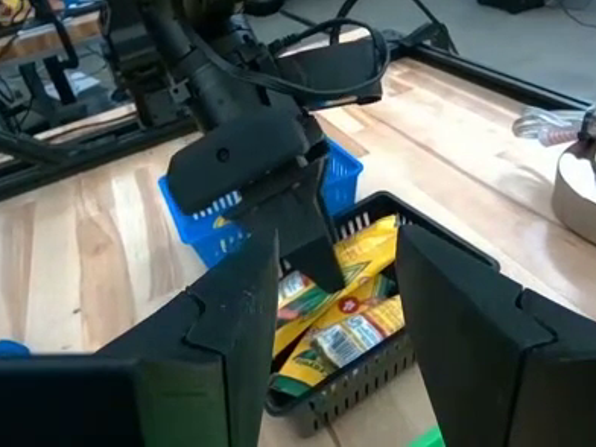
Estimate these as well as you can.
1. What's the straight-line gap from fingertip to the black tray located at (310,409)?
18cm.
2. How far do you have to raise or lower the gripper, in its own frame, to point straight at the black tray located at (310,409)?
15cm down.
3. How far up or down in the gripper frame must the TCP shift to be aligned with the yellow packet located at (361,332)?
13cm down.
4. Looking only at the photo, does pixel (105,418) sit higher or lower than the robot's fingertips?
Lower.
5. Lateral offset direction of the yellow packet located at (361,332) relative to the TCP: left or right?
Right.
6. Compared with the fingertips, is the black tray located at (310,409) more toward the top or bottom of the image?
Bottom.
